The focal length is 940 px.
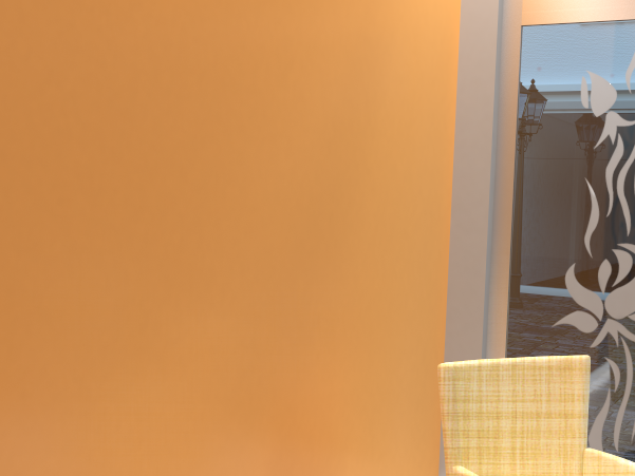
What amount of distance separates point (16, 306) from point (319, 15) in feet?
5.96

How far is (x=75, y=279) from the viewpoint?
2.42 m

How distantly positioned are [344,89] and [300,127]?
41 centimetres

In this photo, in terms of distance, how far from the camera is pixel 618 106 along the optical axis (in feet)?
15.4

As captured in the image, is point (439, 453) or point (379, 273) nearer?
point (379, 273)

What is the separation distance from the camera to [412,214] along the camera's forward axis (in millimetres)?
4519

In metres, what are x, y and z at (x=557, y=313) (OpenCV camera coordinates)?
(1.21, 0.38, 4.86)

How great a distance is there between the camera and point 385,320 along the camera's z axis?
4.29 m

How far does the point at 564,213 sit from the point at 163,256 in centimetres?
268

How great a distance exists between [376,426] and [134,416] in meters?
1.82

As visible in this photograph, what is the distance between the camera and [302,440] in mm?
3636

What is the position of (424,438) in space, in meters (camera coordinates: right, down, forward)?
(0.54, 1.02, 4.84)

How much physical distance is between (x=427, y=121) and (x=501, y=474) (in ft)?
5.82

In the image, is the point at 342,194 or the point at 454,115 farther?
the point at 454,115

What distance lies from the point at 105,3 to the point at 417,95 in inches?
90.0

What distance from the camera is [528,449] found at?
3.66m

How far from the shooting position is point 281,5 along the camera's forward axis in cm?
329

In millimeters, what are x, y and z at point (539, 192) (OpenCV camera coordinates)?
(1128, -234, 4882)

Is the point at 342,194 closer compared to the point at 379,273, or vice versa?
the point at 342,194

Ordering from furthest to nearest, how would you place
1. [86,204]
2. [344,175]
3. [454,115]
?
1. [454,115]
2. [344,175]
3. [86,204]

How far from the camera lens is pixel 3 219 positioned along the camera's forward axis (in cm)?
218

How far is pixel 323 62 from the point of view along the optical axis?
360 centimetres

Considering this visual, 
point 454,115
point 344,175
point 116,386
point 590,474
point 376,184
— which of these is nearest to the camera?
point 116,386
